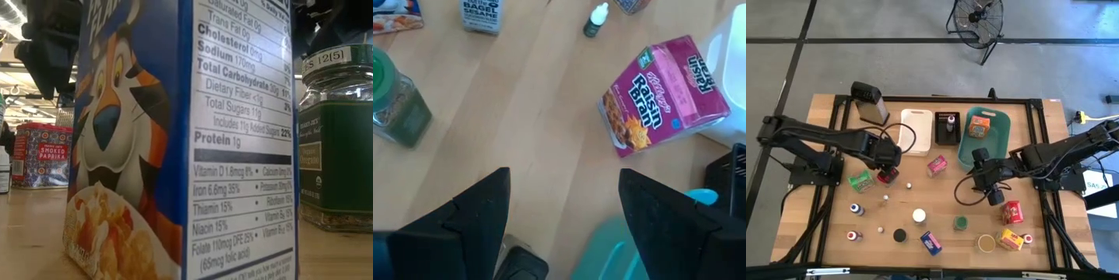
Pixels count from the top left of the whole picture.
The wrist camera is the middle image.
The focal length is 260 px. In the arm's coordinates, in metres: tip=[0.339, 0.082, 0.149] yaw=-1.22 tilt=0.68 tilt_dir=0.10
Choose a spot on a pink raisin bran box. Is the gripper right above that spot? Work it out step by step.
Pink raisin bran box: pixel (664, 91)
Spot straight below the gripper: (522, 200)
Error right in the picture ≈ 0.091 m
Error up in the picture ≈ 0.074 m
Picture right, in the arm's axes = (cos(yaw), sin(yaw)) = (cos(-1.22), sin(-1.22)) = (0.344, -0.939)
Picture up, in the arm's axes = (-sin(yaw), cos(yaw)) = (0.939, 0.344)
Move = error right × picture right + error up × picture up = 0.091 × (0.344, -0.939) + 0.074 × (0.939, 0.344) = (0.101, -0.060) m
Target = tip + move = (0.339, 0.082) + (0.101, -0.060) = (0.440, 0.022) m
Distance to move = √(0.101² + (-0.060)²) = 0.117 m
Lined up (within 0.02 m)? 0.117 ≥ 0.02, so no
